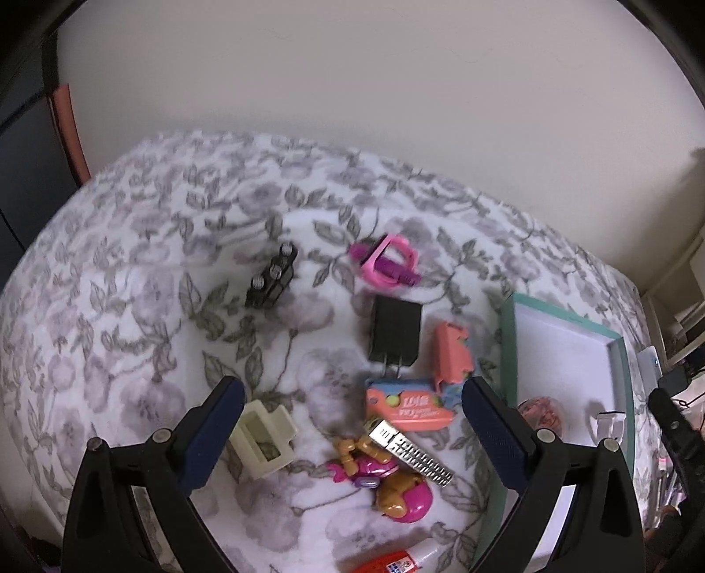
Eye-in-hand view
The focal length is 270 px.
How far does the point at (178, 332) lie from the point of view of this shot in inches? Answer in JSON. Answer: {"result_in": 8.6}
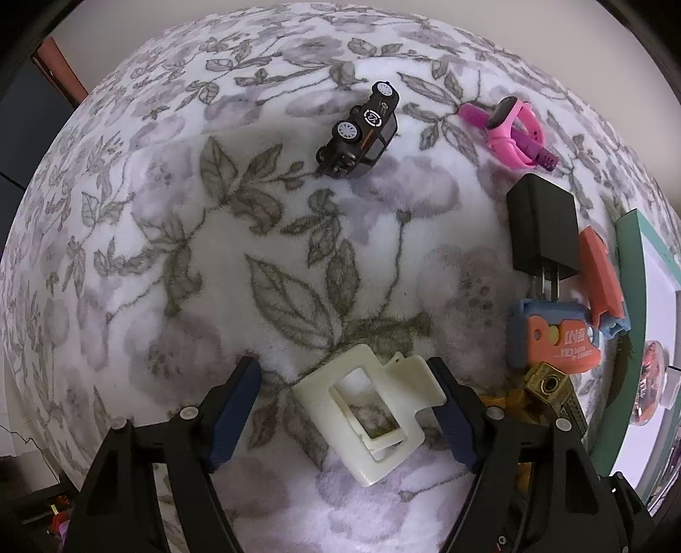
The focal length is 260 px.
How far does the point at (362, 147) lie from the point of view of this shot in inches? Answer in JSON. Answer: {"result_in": 4.5}
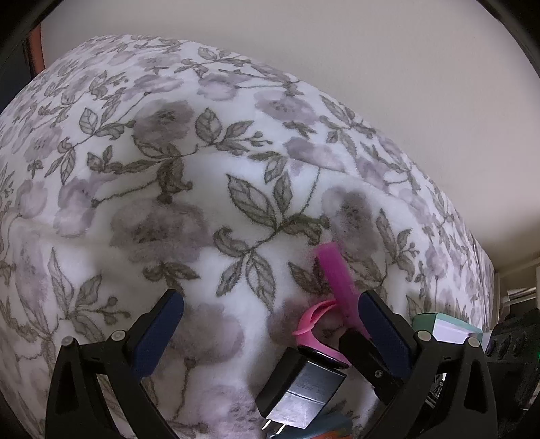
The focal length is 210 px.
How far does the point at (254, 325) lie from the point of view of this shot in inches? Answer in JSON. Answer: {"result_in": 5.1}
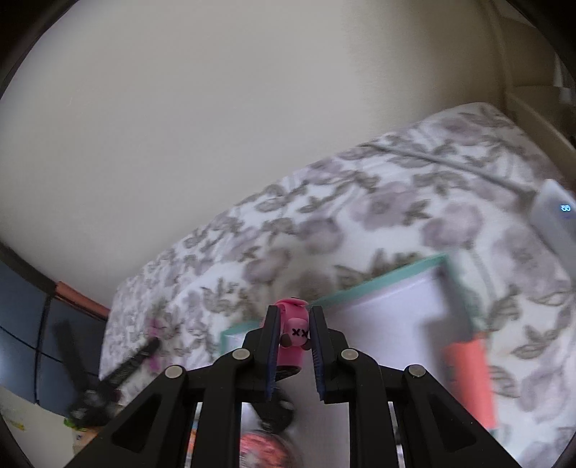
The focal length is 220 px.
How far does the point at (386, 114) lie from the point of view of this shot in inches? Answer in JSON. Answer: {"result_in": 10.3}
